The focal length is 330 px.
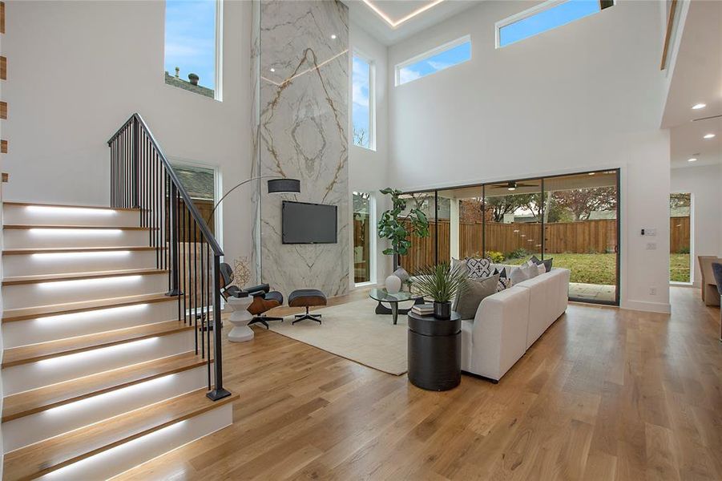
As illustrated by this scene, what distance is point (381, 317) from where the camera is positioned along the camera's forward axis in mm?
5090

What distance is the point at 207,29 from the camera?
5438 mm

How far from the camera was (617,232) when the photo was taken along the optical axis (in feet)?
19.0

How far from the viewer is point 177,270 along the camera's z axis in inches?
106

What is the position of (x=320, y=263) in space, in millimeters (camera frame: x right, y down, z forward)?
(-836, 476, 6844)

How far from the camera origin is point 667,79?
4258 mm

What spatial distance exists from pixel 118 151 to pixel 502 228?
684 centimetres

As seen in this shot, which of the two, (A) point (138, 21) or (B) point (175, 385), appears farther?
(A) point (138, 21)

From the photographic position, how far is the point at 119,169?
163 inches

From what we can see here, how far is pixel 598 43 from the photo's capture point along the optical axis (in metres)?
5.89

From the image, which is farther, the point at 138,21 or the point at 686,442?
the point at 138,21

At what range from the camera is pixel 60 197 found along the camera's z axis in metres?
3.96

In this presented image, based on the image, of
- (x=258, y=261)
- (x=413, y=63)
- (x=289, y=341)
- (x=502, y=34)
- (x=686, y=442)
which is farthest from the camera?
(x=413, y=63)

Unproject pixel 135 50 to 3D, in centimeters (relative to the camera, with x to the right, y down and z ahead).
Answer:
(-312, -263, 455)

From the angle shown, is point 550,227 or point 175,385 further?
point 550,227

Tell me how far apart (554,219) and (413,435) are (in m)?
5.75

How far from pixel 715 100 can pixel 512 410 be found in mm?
4864

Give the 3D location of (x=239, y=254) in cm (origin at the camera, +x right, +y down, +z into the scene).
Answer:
(-212, 25, 574)

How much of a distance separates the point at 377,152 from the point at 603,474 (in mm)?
7847

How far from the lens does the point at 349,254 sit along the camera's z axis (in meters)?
7.72

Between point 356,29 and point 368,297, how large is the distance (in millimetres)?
6505

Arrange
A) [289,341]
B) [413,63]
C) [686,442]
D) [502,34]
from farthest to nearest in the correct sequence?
[413,63], [502,34], [289,341], [686,442]

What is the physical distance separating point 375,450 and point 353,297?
4.90m
